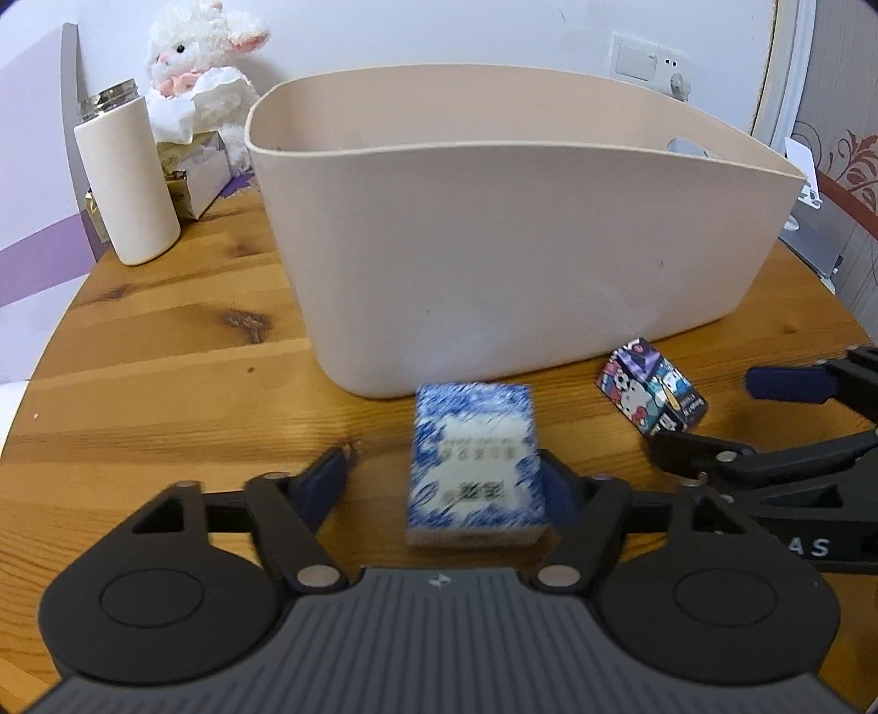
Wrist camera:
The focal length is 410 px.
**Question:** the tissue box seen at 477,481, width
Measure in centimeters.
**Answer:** Somewhere near 4.3cm.

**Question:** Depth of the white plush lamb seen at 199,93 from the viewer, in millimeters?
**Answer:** About 294mm.

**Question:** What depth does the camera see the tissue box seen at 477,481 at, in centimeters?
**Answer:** It's 13.1cm away.

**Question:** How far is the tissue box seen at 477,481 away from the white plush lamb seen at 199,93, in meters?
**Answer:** About 0.431m, straight-line.

